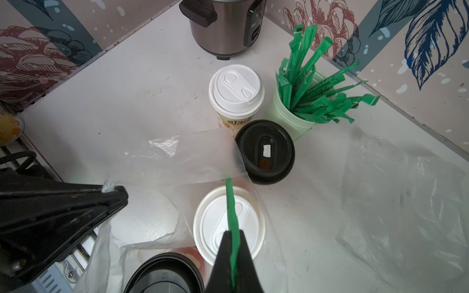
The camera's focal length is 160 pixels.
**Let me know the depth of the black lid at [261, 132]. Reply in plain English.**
The camera is 0.231 m from the black lid at [261, 132].

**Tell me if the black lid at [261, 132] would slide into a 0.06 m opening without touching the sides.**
no

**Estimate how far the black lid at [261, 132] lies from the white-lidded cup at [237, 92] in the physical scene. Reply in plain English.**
I'd say 0.068 m.

